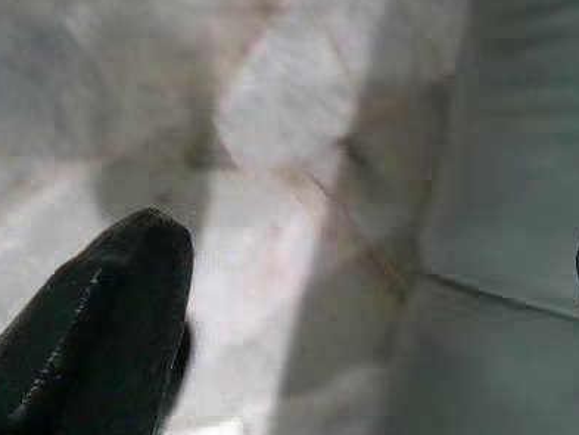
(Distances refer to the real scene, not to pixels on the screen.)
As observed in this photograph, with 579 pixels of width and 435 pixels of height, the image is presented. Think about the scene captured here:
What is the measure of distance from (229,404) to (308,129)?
0.319m

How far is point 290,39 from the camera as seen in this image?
27.43 inches

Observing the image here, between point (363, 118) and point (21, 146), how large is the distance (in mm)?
375

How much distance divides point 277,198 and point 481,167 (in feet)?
1.248

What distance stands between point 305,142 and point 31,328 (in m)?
0.635

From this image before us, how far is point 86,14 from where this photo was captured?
0.675m

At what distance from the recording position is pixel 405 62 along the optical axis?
27.93 inches

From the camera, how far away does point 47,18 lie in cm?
67.1

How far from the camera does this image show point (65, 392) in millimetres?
63

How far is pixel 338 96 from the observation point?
69.9 centimetres

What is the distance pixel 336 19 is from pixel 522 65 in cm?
42.5

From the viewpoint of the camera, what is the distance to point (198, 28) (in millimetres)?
686

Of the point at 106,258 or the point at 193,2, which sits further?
the point at 193,2

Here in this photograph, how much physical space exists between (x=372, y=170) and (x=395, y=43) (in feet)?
0.514

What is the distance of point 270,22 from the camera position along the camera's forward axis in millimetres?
695

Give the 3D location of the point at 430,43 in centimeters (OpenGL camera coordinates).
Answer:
(17.2, 21.1, -71.4)

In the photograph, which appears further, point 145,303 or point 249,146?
point 249,146

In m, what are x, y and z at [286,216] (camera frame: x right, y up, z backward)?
(-0.001, 0.002, -0.688)

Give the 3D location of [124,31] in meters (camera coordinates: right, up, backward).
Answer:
(-0.181, 0.206, -0.678)

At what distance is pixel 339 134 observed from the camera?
0.697 m

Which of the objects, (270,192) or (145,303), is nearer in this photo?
(145,303)
